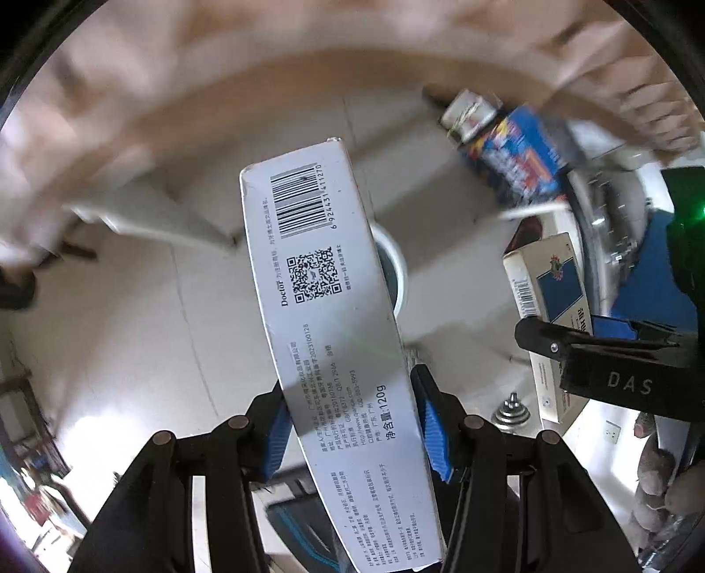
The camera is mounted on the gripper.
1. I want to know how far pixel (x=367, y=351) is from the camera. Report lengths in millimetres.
Close to 100 millimetres.
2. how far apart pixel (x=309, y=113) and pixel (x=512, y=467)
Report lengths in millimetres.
Roughly 898 millimetres in a straight line.
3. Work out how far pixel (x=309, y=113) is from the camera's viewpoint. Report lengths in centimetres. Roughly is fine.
I'd estimate 68 centimetres.
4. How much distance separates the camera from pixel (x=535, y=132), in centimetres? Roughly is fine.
Pixel (x=535, y=132) sits about 42 centimetres away.
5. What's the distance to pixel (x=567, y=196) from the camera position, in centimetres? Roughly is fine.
About 34 centimetres.
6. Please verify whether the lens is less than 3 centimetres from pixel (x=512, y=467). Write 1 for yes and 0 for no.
0
